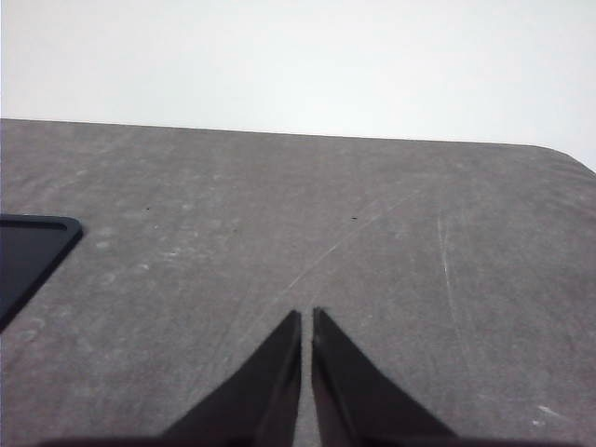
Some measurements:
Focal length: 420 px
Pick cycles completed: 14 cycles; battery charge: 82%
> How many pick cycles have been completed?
14 pick cycles have been completed.
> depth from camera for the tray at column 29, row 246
Looks like 37.8 cm.
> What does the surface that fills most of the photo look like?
It is a flat, dark grey surface with a speckled look and some faint scratches.
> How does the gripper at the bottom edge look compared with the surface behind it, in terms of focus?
The gripper looks blurry, while the surface behind it is sharper.
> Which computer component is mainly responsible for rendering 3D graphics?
The graphics processing unit (GPU)
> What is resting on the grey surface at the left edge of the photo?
A dark, tray-like object with a raised rim is resting on it, partly out of view.
